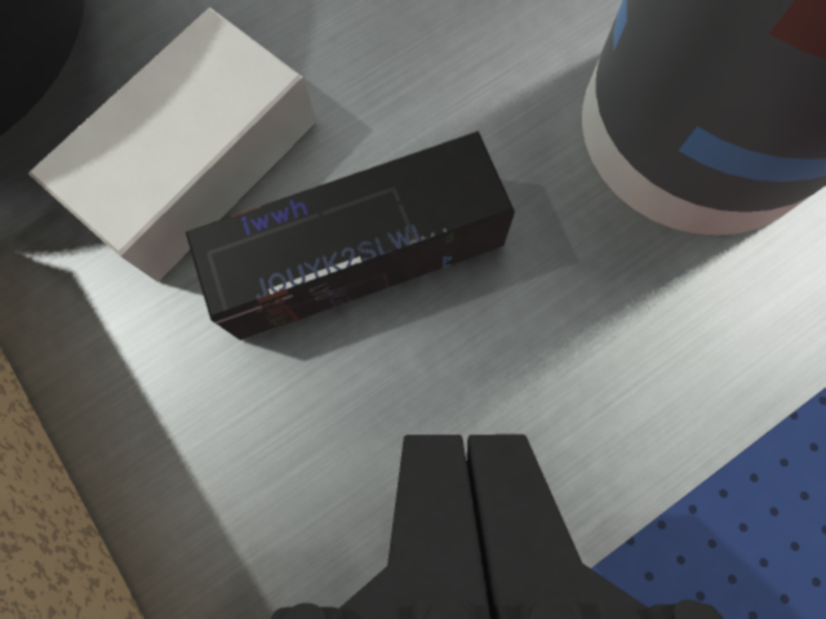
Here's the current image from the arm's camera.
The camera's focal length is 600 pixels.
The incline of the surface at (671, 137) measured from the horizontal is 90°.
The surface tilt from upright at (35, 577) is 0°.
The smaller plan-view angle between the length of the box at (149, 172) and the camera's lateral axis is 50°.
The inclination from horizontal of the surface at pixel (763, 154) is 90°.
